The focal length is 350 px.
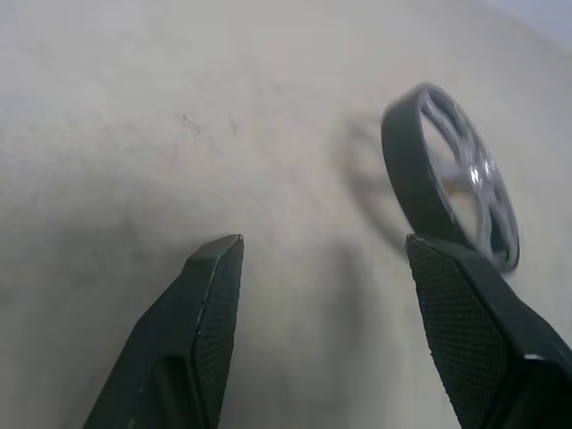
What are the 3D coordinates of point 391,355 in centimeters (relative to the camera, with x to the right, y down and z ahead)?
(3.2, 4.3, 10.8)

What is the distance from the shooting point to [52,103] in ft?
0.351

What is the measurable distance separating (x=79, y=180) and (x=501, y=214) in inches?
6.23

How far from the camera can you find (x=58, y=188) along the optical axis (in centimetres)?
9.4

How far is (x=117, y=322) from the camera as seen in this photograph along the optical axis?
83 mm

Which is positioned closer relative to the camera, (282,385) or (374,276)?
(282,385)

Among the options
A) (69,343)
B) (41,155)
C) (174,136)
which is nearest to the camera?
(69,343)

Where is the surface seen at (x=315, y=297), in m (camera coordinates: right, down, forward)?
(0.009, 0.025, 0.110)

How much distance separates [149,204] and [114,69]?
5.7 cm

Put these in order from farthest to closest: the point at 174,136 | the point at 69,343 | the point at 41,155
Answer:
the point at 174,136 > the point at 41,155 > the point at 69,343

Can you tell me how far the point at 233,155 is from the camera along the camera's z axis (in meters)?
0.127

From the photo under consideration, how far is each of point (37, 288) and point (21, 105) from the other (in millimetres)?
58

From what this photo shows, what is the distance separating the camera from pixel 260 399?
87mm

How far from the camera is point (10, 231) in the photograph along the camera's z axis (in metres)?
0.084

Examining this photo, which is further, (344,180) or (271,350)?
(344,180)

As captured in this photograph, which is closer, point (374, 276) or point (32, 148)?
point (32, 148)

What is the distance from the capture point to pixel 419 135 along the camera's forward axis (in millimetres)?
108

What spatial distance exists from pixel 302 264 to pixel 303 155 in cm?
4.9

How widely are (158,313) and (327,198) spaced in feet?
0.280

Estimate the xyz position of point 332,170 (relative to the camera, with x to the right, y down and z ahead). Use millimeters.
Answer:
(19, -19, 146)

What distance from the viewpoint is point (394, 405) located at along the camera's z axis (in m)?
0.099

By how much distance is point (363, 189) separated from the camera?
0.148 m

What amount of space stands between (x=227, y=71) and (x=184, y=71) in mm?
20
